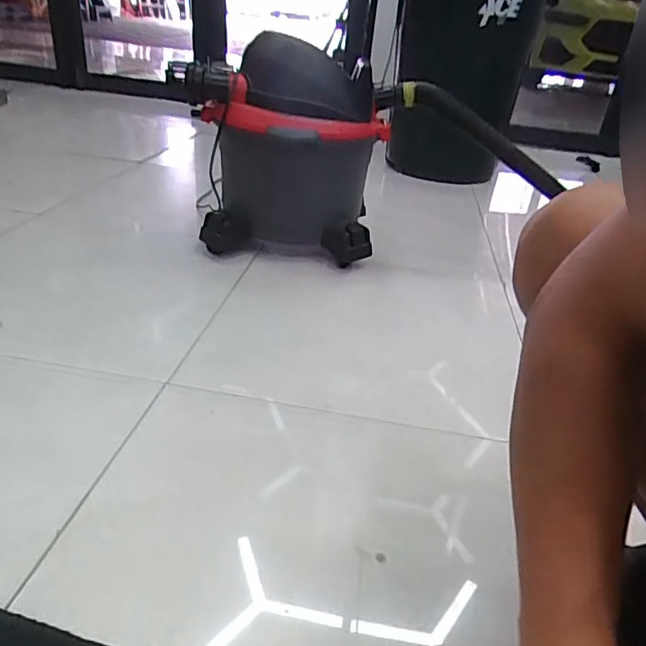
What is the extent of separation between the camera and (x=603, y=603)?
0.303m

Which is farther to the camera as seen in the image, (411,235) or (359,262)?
(411,235)

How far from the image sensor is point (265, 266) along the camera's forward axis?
1.257m

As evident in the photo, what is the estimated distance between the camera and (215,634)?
519 mm

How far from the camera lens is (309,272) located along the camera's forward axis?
1.265m

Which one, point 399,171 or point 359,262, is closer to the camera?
point 359,262

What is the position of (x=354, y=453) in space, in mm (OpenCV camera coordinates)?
(45, 186, 774)

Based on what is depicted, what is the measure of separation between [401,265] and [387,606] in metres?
0.909

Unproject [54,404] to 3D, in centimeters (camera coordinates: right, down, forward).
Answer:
(-38.7, 11.7, 78.1)

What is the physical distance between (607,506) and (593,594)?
0.161ft

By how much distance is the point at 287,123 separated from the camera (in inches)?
43.64

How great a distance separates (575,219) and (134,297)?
2.954ft

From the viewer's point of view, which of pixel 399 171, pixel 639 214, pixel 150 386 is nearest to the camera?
pixel 639 214

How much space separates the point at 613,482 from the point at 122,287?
1.024m

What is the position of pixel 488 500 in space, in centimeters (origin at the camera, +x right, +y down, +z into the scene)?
(21.2, 22.8, 69.6)

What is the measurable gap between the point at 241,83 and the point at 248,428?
2.493 ft

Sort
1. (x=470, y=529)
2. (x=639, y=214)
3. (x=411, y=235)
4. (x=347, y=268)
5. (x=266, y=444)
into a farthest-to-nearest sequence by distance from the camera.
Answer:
(x=411, y=235), (x=347, y=268), (x=266, y=444), (x=470, y=529), (x=639, y=214)

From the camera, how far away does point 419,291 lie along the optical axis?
1.240m

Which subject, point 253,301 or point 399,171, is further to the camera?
point 399,171

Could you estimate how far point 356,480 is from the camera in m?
0.731

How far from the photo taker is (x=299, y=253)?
1.314 meters

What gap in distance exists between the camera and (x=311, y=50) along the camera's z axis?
4.403 ft
